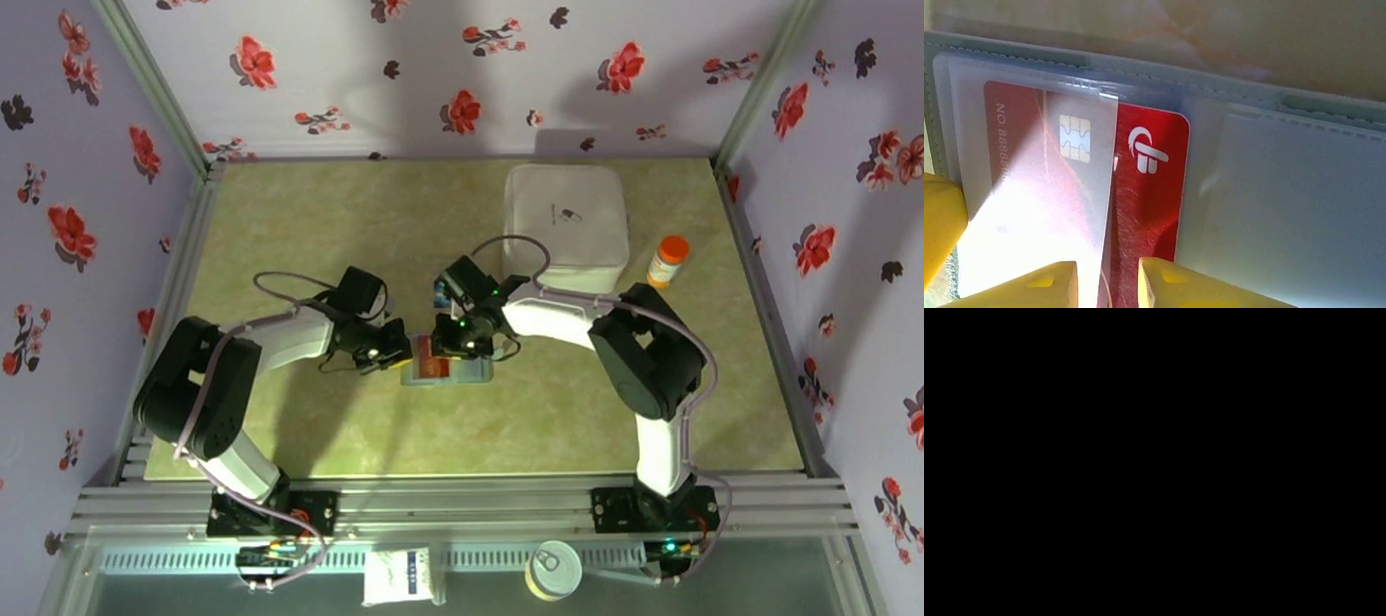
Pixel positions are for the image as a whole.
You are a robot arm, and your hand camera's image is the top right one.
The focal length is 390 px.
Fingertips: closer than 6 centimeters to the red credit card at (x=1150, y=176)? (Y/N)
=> Y
